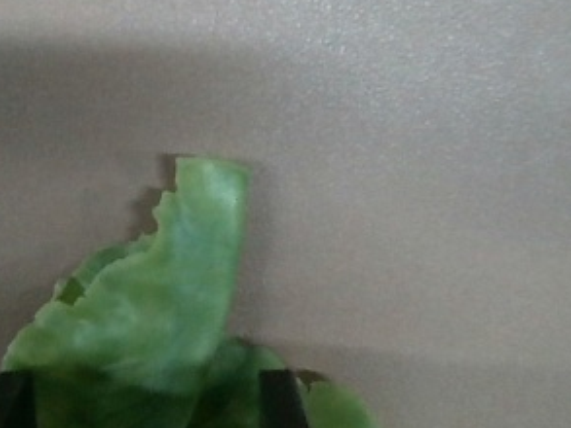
- distance from camera to point (230,71): 0.158 metres
- depth to point (18,281): 0.163 metres
- point (225,176) range from camera: 0.155 metres
